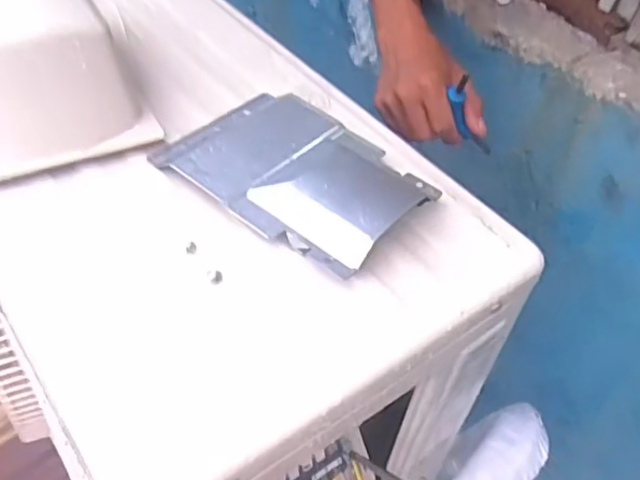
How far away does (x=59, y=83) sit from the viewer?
0.405 meters

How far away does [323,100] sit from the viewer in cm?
49.9

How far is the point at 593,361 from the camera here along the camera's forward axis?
2.344 feet

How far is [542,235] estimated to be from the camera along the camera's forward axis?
70.7cm

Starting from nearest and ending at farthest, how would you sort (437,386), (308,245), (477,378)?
1. (308,245)
2. (437,386)
3. (477,378)

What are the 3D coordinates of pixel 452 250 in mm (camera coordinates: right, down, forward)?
(84, 7, 408)

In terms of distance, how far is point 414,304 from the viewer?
14.79 inches

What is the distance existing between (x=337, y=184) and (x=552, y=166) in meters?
0.337

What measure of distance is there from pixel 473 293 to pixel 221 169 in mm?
179

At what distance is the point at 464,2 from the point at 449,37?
4.0cm

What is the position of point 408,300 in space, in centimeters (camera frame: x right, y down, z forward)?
(5.2, 3.6, 37.7)

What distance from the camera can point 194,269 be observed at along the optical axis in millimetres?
375

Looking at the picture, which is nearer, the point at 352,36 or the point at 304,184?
the point at 304,184

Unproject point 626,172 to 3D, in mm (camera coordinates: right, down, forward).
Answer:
(281, -62, 589)

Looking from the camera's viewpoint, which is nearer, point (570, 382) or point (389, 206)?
point (389, 206)

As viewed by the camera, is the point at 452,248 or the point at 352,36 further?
the point at 352,36

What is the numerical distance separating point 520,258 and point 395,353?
0.365 ft

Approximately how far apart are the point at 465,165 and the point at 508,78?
12.0cm

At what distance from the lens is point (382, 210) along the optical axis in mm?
391

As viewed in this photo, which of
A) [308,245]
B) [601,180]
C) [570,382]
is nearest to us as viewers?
[308,245]

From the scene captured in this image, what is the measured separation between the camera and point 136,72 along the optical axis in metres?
0.498

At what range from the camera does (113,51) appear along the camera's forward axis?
422mm

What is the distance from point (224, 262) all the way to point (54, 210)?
0.114 m
